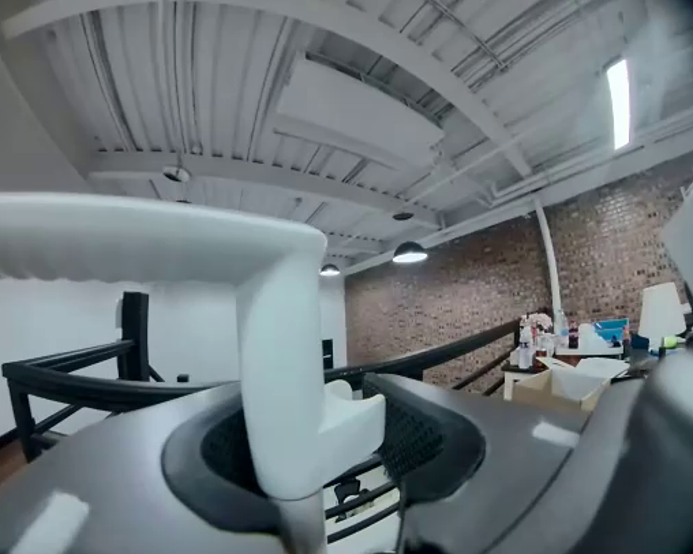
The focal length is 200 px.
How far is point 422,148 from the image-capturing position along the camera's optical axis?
1840mm

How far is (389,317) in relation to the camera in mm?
5276

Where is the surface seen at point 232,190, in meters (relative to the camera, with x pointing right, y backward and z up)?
(-1.725, -2.728, 1.354)

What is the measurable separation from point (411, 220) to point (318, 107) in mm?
2755

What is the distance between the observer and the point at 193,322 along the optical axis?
4349 millimetres

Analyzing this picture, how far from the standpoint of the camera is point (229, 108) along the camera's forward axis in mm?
1421

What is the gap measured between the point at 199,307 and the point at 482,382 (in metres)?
6.473

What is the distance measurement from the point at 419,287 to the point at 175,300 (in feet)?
19.710

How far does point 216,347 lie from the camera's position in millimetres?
4562

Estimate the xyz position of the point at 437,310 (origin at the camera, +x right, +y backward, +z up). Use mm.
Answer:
(1874, -4108, -681)

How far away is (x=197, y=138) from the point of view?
1642 millimetres

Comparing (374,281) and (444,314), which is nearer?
(444,314)

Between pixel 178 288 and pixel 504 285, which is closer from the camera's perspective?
pixel 504 285

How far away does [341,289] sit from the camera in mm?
6938

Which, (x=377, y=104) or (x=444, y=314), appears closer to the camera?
(x=377, y=104)

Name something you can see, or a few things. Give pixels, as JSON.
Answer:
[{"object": "handle", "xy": [101, 239]}]

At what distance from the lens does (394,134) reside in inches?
65.39

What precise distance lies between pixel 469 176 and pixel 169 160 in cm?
388.0
